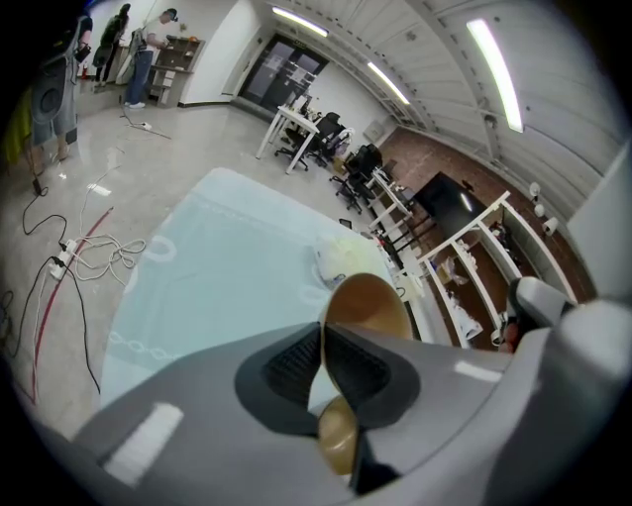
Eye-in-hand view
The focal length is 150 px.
Estimate the true distance between the spot at pixel [316, 199] and the spot at pixel [298, 273]. Report lengths in m.
2.06 meters

what is distance of the spot at pixel [316, 199] to the camera
Report lengths in m.
2.16 meters

Where along the depth axis is the spot at pixel [218, 127], counting from the camera? Report lengths in m.
1.73 meters

Depth reading at the spot at pixel [435, 155]? Report lengths in m.
2.51 meters

Please report the distance between the lens and the spot at pixel [352, 250]. Report lengths in m.
0.29 meters

Guess how far the spot at pixel [390, 161] is from the lens. Report lengths in m.
3.24 meters

